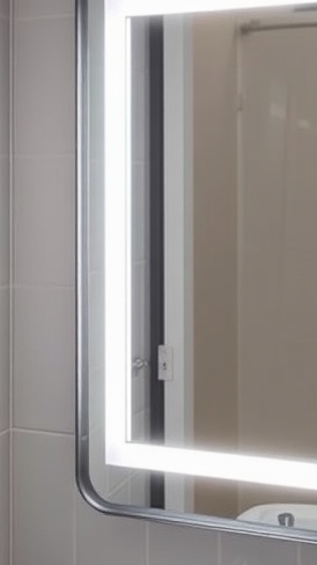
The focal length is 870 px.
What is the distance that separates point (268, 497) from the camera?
1316 millimetres

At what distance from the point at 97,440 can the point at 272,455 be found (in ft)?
0.95

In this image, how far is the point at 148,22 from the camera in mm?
1357

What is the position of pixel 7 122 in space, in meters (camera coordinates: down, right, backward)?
(-0.27, -0.26, -1.46)

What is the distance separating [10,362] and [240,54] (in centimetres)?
64

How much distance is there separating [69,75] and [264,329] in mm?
522

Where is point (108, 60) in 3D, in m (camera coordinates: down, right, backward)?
(-0.36, -0.08, -1.38)

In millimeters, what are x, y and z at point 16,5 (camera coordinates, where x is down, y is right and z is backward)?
(-470, -240, -1453)

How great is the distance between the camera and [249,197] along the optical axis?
131 centimetres

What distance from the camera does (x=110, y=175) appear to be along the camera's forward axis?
1.39m

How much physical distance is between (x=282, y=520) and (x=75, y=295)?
47 cm

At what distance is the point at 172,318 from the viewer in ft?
4.52

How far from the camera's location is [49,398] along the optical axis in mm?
1466

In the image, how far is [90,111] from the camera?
54.8 inches

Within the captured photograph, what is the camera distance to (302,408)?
130cm

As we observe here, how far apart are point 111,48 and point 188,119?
0.18m

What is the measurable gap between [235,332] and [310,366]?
0.41ft

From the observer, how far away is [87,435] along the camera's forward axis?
4.68 feet
